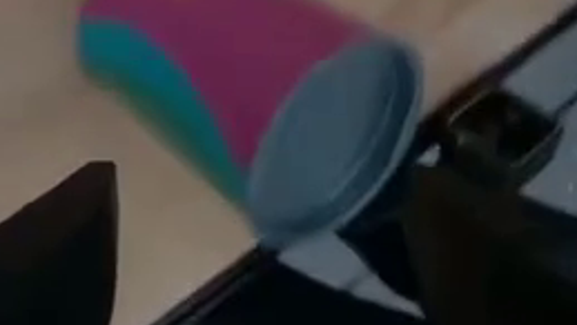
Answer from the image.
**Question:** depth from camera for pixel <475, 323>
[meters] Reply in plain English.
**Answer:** Along the camera's viewing axis, pixel <475, 323> is 0.091 meters out.

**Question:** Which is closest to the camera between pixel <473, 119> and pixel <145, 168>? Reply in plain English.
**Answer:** From the camera's viewpoint, the closer of pixel <473, 119> and pixel <145, 168> is pixel <145, 168>.

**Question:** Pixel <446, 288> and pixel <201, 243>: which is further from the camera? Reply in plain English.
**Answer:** Ranking pixel <446, 288> and pixel <201, 243> by depth, the farther comes out as pixel <201, 243>.

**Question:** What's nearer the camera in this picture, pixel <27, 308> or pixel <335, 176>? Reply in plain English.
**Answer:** Weighing pixel <27, 308> against pixel <335, 176> for camera distance, the nearer is pixel <27, 308>.

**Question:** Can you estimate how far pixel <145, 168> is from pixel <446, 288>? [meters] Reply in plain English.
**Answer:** As the crow flies, pixel <446, 288> to pixel <145, 168> is 0.193 meters.

